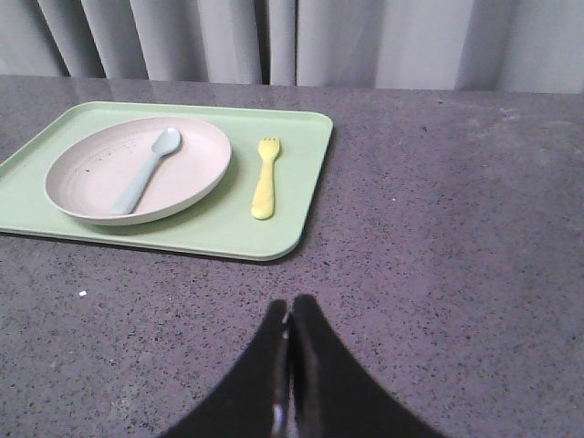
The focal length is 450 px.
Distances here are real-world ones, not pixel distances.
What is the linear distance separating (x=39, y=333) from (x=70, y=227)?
124 mm

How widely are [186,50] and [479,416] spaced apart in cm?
65.4

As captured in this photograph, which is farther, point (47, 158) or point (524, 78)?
point (524, 78)

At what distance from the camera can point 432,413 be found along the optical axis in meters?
0.289

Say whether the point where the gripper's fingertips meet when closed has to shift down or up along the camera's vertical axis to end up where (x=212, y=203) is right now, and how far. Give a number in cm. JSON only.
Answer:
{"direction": "up", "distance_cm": 3.7}

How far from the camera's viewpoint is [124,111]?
645mm

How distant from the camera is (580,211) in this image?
1.395 ft

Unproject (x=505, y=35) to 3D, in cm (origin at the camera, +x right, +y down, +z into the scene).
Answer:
(28.5, -22.9, 59.9)

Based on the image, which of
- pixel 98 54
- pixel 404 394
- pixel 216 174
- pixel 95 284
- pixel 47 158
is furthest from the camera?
pixel 98 54

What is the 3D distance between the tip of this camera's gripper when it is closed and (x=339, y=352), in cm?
3.2

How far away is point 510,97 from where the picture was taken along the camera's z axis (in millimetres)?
606

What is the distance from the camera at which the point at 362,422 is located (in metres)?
0.063

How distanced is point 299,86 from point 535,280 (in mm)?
444

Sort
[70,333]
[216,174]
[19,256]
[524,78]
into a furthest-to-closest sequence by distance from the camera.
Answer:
1. [524,78]
2. [216,174]
3. [19,256]
4. [70,333]

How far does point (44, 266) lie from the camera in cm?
41.6

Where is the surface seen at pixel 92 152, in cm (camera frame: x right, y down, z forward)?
(-23.4, -6.6, 53.9)

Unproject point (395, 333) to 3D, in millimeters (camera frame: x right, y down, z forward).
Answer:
(79, 93, 336)

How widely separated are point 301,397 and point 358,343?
0.853 feet

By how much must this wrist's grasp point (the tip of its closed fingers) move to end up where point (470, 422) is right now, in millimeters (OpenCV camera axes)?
(110, 102, 167)

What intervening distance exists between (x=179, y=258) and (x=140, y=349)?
9.4 cm

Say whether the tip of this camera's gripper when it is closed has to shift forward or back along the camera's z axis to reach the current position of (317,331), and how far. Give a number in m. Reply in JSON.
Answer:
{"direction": "back", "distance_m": 0.023}

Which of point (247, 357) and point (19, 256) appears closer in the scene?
point (247, 357)

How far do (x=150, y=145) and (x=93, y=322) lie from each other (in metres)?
0.262

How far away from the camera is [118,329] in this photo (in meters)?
0.356

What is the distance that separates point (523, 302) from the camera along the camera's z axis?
35.0 centimetres

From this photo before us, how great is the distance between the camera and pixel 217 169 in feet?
1.640

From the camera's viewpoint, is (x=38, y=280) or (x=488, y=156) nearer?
(x=38, y=280)
